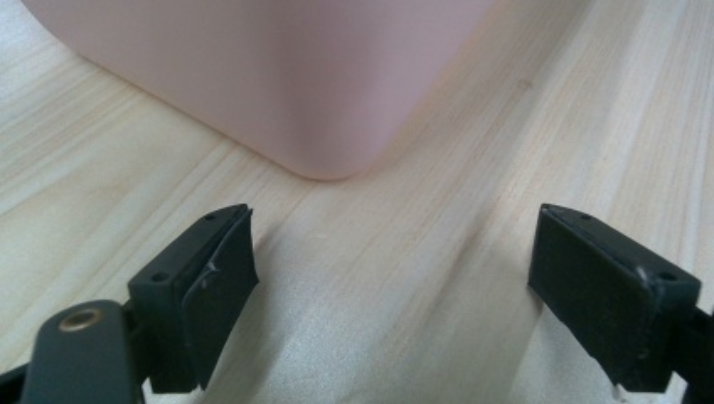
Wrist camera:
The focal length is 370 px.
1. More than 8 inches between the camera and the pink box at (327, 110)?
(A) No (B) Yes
(A) No
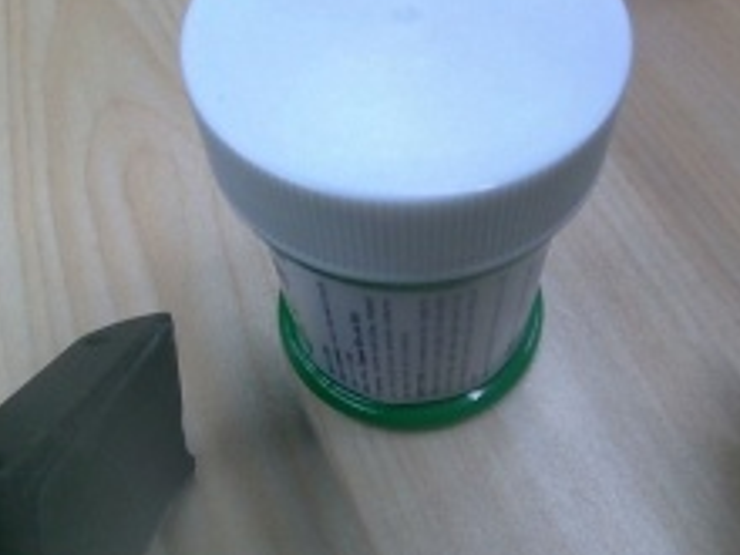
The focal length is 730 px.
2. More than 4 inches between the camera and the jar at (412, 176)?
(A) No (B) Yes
(A) No
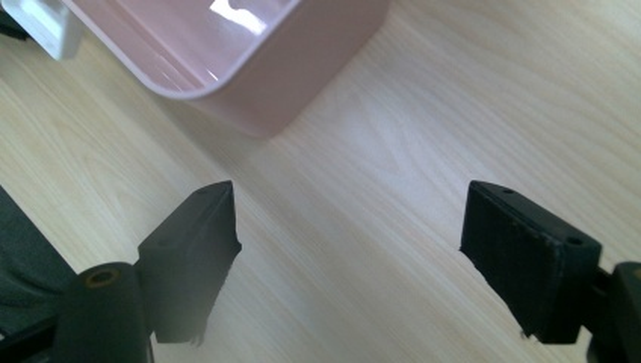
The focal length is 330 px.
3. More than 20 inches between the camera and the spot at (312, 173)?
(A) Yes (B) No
(B) No
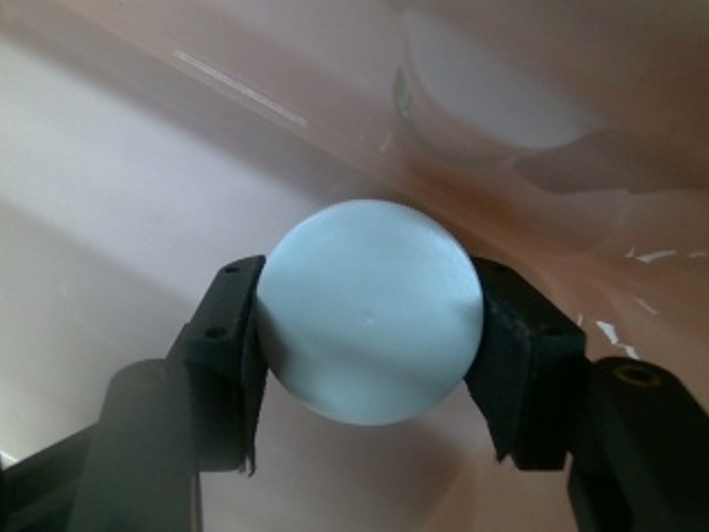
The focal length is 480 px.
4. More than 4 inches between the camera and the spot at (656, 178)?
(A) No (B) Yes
(B) Yes
